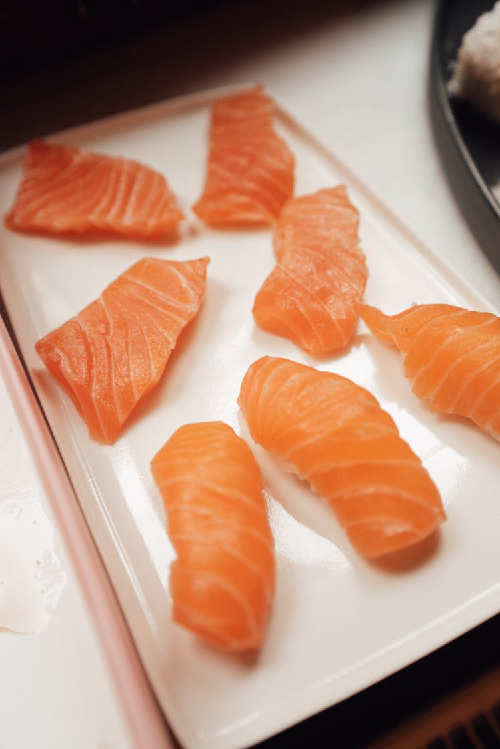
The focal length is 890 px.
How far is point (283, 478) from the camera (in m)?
0.263
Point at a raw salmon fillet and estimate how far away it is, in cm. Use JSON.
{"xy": [217, 534], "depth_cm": 23.3}
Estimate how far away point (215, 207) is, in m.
0.329
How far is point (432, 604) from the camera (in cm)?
23.6
